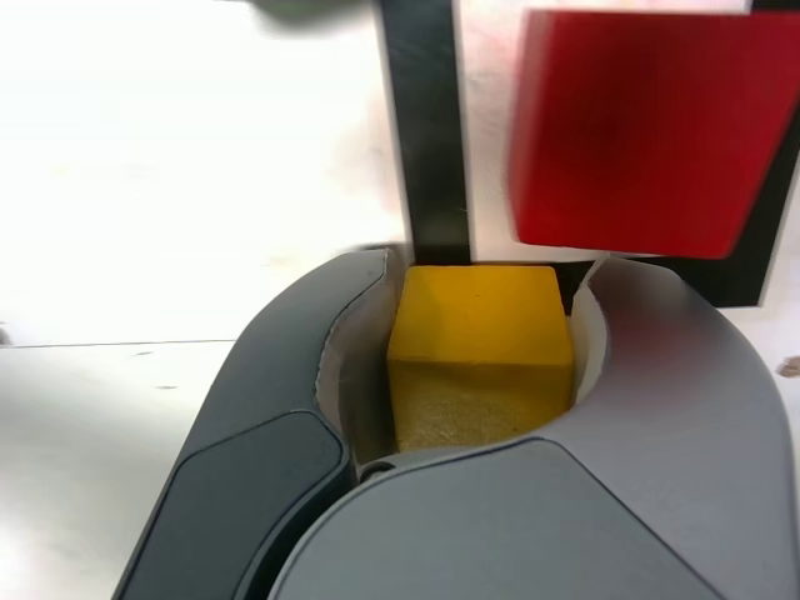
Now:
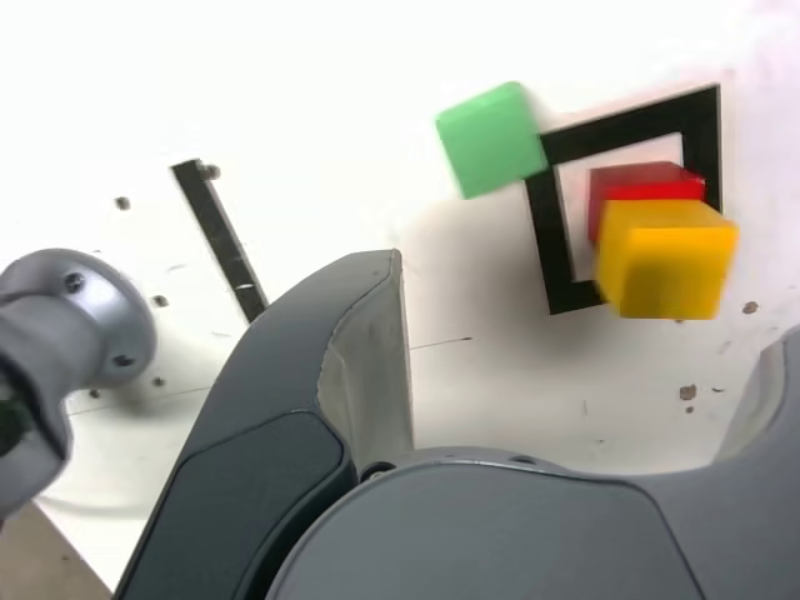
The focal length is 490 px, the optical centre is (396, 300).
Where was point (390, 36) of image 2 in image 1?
out of view
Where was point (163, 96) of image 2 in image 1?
out of view
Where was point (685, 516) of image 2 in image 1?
on the gripper
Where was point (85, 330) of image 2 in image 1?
out of view
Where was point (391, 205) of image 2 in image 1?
[97, 39]
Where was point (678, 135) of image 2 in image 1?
out of view
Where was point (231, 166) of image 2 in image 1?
out of view
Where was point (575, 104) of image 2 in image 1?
out of view
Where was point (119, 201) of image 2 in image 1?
out of view
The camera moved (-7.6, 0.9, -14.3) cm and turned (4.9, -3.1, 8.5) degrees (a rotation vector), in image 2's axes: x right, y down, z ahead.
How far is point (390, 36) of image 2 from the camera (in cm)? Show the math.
In image 1: out of view, so can't triangulate
Depth ~ 23.8 cm
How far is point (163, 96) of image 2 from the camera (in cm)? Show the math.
In image 1: out of view, so can't triangulate
Depth ~ 26.3 cm
